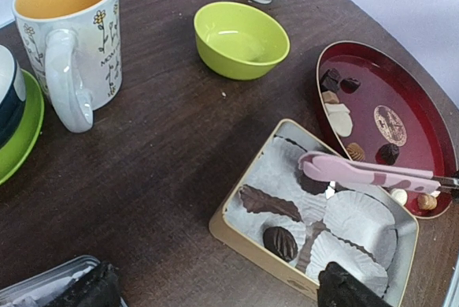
<question>To centre the mug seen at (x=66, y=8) in the photo, should the mug be slid left or right, as seen from the camera?</question>
<answer>Right.</answer>
<question>Someone who gets it right says the mug is on which side of the gripper in the camera view, left or right?</question>
<answer>Left.</answer>
<question>If a crop mistakenly cut the part of the red plate seen at (x=390, y=102) out of the photo, which half was removed, right or left?</question>
<answer>Right.</answer>
<question>Is the pixel column number of the red plate seen at (x=390, y=102) higher than that of the image's centre column?</question>
<answer>Yes.</answer>
